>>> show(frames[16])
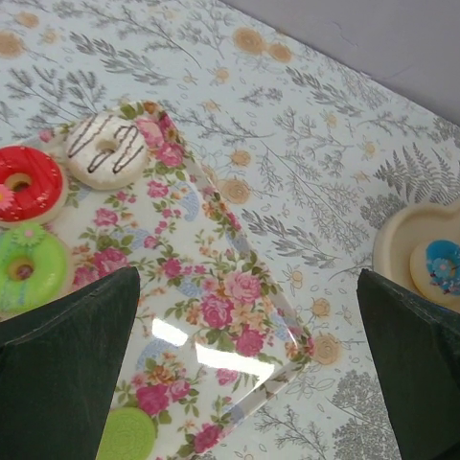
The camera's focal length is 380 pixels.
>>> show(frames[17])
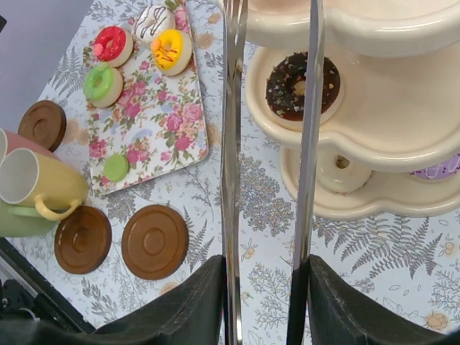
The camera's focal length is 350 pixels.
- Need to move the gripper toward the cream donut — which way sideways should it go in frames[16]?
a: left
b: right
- a
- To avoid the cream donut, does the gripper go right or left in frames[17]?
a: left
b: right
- a
